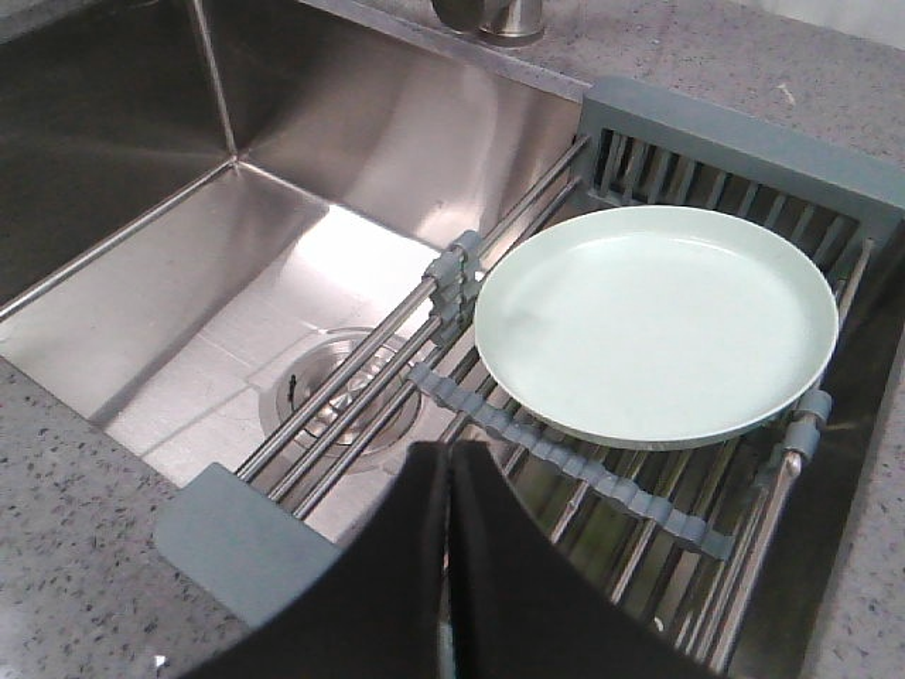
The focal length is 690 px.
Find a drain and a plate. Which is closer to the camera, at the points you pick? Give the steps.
Drain: at (318, 361), depth ≈ 57.4 cm
Plate: at (652, 326), depth ≈ 39.5 cm
Compare the depths: 39.5 < 57.4
Closer to the camera: plate
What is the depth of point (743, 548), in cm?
28.8
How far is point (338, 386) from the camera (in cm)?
31.2
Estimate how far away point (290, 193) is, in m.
0.71
